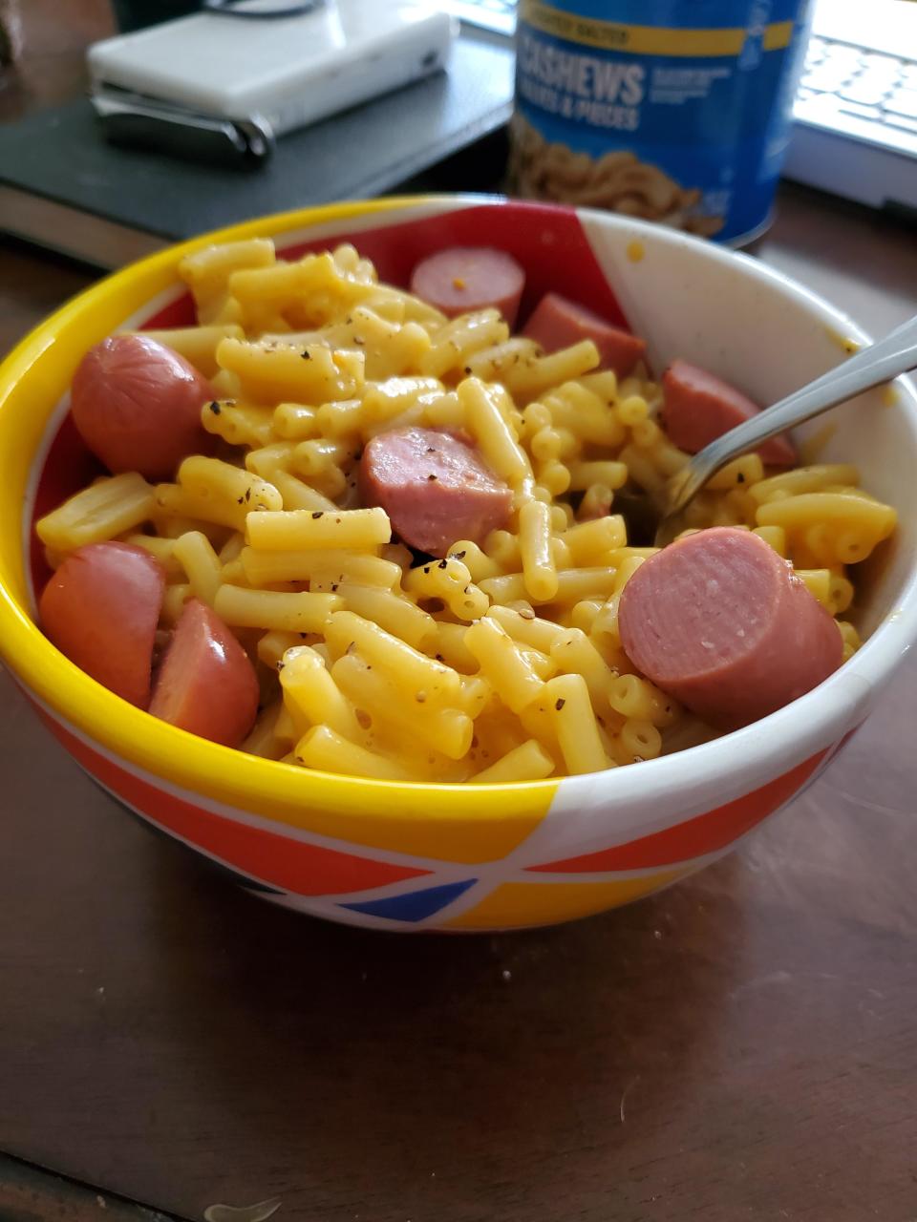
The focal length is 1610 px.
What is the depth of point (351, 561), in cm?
25.6
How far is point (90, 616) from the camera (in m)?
0.242
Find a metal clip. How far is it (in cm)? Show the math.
Position in the image: (180, 129)
Edge pixels: (95, 109), (270, 151)
Size in the image = √((270 − 95)² + (151 − 109)²) = 180 px
Actual size ≈ 4.4 cm
Distance from the camera = focal length × actual size / size in the image = 1610 × 4.4 / 180 = 39.4 cm
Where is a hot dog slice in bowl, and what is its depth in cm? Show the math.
Position in the image: (726, 627)
Edge pixels: (629, 580), (829, 673)
Size in the image = √((829 − 629)² + (673 − 580)²) = 221 px
Actual size ≈ 3.3 cm
Distance from the camera = focal length × actual size / size in the image = 1610 × 3.3 / 221 = 24.0 cm
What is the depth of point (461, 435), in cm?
28.1
